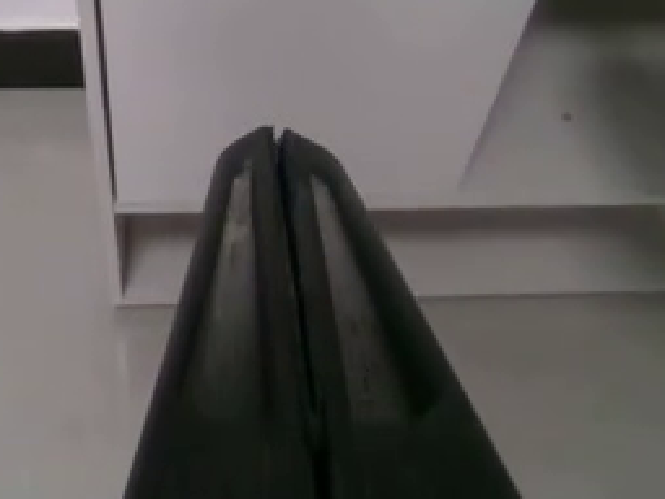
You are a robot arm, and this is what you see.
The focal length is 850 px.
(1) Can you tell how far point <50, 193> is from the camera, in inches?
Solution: Approx. 25.9 inches
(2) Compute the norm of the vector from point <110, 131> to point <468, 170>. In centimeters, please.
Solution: Approx. 25.1 centimeters
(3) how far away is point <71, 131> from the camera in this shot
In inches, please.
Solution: Approx. 27.1 inches
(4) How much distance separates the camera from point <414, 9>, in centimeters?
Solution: Approx. 43.0 centimeters
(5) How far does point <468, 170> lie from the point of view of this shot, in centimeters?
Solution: Approx. 58.9 centimeters
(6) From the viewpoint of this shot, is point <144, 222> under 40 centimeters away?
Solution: No
